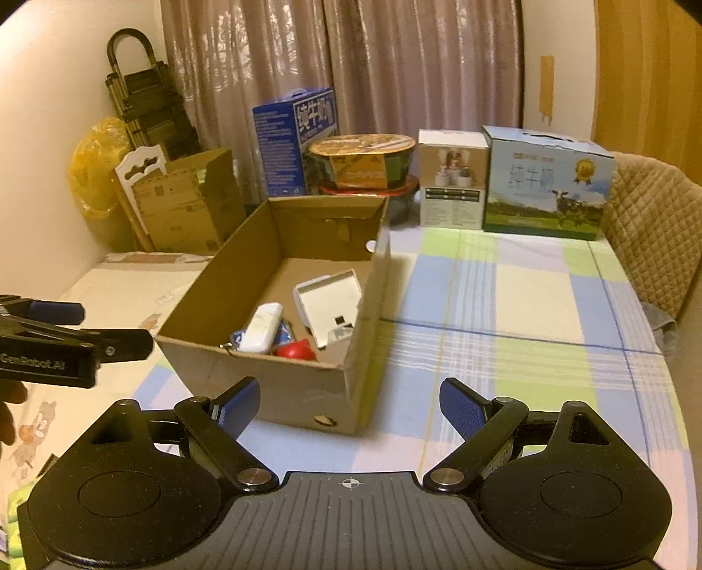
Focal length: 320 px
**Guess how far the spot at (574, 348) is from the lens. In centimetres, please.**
38.9 centimetres.

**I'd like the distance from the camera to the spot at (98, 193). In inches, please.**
43.5 inches.

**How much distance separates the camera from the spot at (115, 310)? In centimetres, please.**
102.8 centimetres.

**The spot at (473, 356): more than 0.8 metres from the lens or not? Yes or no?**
No.

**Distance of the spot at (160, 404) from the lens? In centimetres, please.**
38.8 centimetres.

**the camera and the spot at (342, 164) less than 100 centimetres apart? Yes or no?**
Yes.

